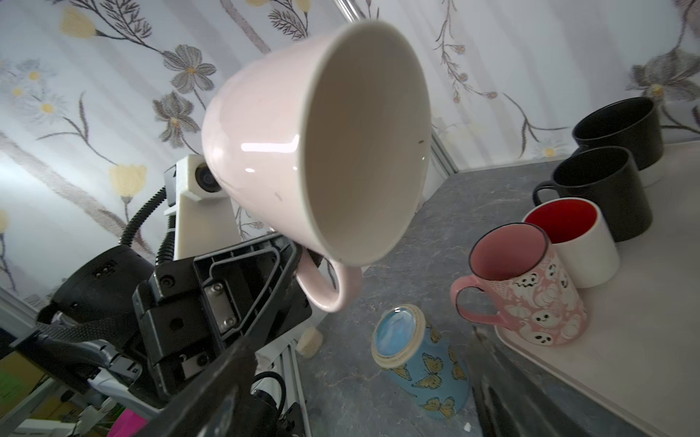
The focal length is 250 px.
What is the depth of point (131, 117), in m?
0.570
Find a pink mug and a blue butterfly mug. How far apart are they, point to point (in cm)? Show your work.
Pink mug: pixel (523, 249), depth ~ 30.6 cm
Blue butterfly mug: pixel (416, 357), depth ~ 28.6 cm
Difference in the image plane ~ 17.8 cm
Depth difference = 30.6 - 28.6 = 2.0 cm
Distance = sqrt(difference in the image plane**2 + depth difference**2) = sqrt(17.8**2 + 2.0**2) = 17.9 cm
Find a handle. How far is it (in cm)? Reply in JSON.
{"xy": [329, 299], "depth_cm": 12.0}
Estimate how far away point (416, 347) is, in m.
0.287
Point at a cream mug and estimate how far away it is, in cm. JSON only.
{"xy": [283, 149], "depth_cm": 6.6}
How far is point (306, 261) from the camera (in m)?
0.135
